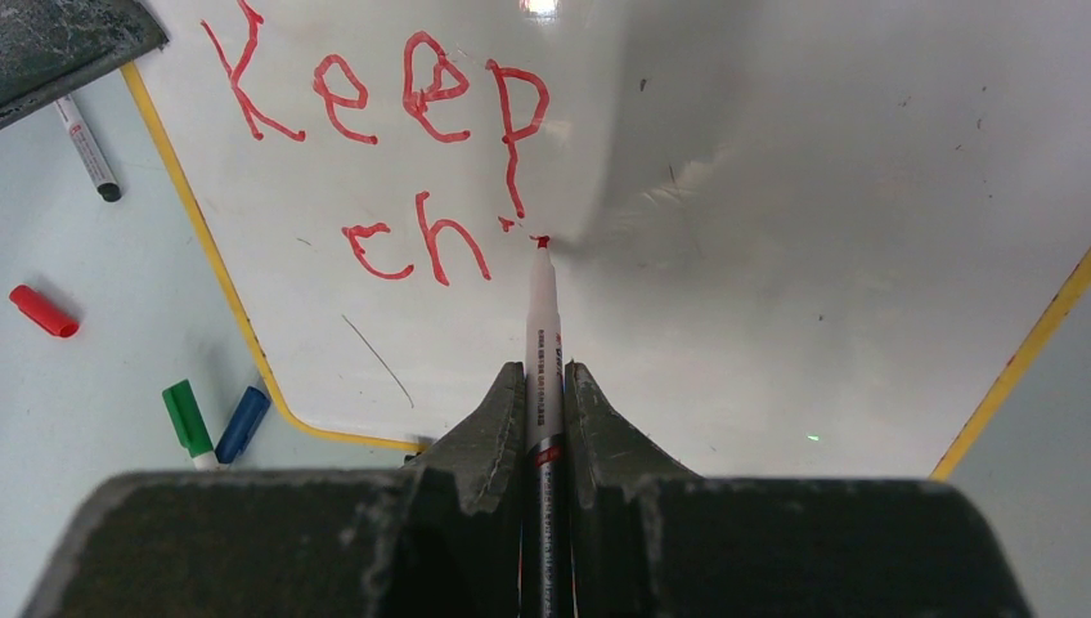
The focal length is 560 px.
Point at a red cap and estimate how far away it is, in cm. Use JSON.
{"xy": [32, 303], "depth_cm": 32.6}
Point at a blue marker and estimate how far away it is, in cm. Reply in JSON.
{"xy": [251, 408], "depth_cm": 30.1}
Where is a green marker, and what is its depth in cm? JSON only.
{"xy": [179, 399], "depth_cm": 28.8}
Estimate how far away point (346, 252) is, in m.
0.208
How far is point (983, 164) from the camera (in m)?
0.155
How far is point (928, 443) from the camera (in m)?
0.224
